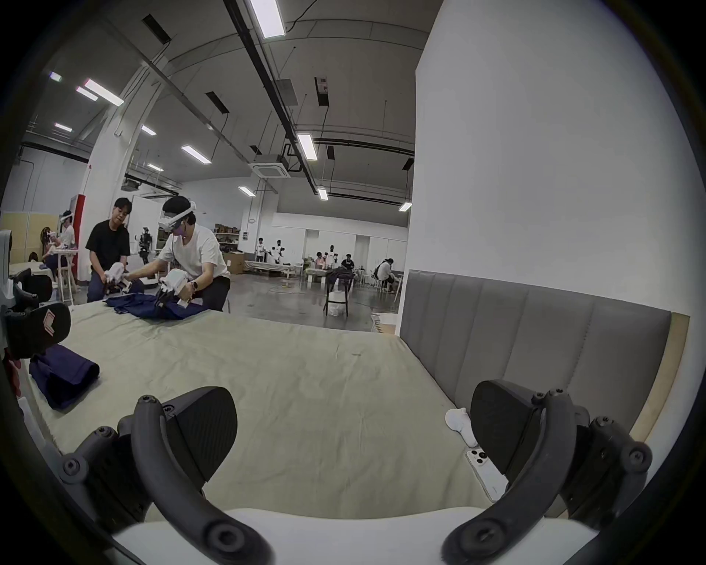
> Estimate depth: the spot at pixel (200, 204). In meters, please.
7.291 m
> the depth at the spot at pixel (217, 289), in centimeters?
132.8 cm
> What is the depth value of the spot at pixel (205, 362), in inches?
21.5 in
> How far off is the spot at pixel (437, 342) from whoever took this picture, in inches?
27.5 in
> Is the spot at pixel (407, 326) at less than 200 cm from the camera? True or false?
True
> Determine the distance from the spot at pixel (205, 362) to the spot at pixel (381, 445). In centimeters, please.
58.2 cm
